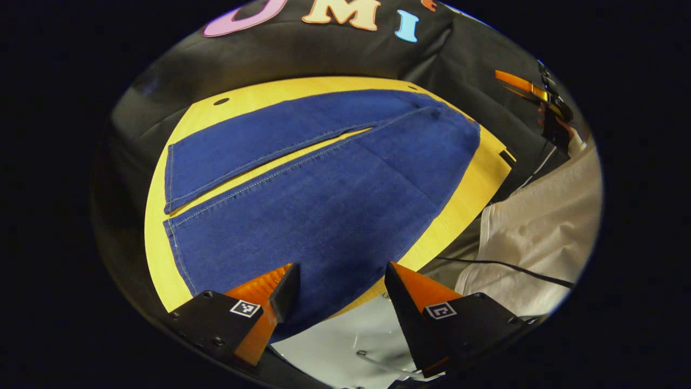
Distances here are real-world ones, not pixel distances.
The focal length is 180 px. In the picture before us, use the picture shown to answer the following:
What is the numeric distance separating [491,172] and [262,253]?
0.484 metres

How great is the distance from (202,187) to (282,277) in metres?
0.190

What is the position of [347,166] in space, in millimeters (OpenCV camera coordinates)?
(3, -50, 236)

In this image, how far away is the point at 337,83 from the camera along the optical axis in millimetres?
491

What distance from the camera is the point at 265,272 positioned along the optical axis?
140 millimetres

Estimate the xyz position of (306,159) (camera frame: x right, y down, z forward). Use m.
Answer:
(-0.054, -0.061, 0.234)

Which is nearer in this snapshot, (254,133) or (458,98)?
(254,133)

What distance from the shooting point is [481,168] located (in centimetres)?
30.4

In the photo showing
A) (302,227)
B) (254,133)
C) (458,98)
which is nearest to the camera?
(302,227)

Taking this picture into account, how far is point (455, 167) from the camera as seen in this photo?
280mm

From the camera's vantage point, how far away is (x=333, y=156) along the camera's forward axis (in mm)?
244

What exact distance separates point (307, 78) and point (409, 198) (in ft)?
2.108

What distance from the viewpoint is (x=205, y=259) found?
0.429 feet

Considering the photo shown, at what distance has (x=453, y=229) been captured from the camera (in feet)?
0.669

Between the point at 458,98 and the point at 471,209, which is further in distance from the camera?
the point at 458,98

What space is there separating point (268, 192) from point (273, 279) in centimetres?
12.2

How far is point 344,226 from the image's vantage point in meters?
0.182

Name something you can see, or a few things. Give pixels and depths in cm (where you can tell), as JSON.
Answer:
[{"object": "dark blue denim jeans", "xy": [324, 200], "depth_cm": 19.8}, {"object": "cuffs", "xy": [171, 205]}, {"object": "waist", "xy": [459, 129], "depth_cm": 37.7}, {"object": "pale yellow wooden table", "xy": [158, 228]}]
